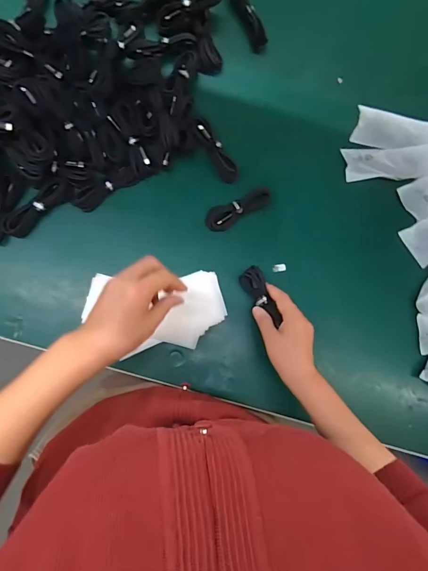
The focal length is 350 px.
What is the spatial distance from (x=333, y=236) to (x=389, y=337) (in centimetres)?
18.2

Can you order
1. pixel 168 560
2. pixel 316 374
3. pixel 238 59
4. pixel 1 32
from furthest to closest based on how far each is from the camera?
pixel 238 59 > pixel 1 32 > pixel 316 374 > pixel 168 560

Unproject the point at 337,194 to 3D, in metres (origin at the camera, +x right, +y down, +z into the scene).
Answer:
(0.197, -0.145, 0.556)

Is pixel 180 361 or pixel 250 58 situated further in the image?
pixel 250 58

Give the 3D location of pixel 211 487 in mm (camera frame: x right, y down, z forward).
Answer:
(-1, 114, 197)

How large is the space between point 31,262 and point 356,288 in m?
0.502

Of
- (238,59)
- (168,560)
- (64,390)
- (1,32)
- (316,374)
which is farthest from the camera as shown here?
(238,59)

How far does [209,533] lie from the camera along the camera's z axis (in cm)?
17.8

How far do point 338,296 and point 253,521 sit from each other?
1.377 ft

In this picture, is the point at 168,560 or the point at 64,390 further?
the point at 64,390

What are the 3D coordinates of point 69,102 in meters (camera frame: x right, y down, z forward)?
(-0.215, -0.273, 0.521)

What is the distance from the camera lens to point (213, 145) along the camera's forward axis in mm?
547

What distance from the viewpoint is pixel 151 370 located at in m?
0.518

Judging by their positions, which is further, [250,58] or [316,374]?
[250,58]

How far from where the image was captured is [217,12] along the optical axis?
22.80 inches

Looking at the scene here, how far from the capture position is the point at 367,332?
0.550 m

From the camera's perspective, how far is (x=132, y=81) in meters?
0.531

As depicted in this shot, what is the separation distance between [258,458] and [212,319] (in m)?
0.313

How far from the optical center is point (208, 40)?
22.25 inches

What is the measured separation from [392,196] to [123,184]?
42.9 centimetres

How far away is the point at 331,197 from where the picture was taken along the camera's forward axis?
55.5 cm

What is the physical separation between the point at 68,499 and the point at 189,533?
0.223 ft

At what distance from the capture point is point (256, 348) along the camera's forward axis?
52.3 centimetres
